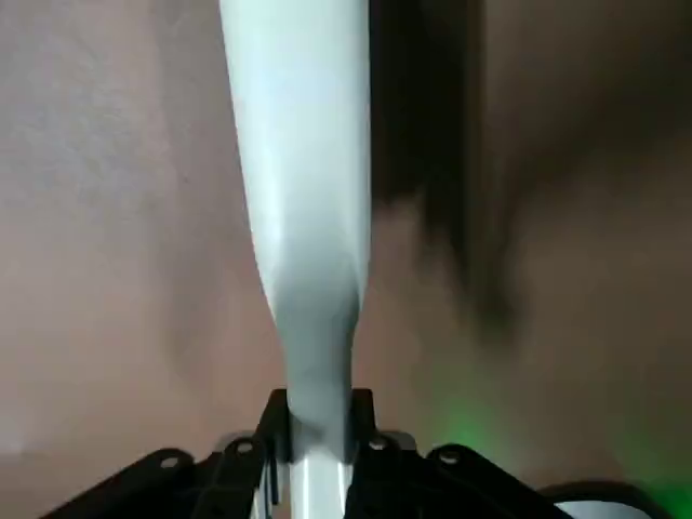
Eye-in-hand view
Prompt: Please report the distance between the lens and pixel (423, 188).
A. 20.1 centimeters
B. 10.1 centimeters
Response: A

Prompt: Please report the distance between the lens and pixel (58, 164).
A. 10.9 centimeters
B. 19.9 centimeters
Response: B

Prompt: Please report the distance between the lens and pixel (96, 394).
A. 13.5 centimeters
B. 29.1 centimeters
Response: B

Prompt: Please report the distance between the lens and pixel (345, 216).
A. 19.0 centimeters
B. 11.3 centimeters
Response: B

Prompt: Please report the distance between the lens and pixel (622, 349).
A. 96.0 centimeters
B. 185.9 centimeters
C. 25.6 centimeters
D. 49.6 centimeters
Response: C

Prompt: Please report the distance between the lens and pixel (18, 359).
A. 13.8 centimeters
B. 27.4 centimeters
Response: B

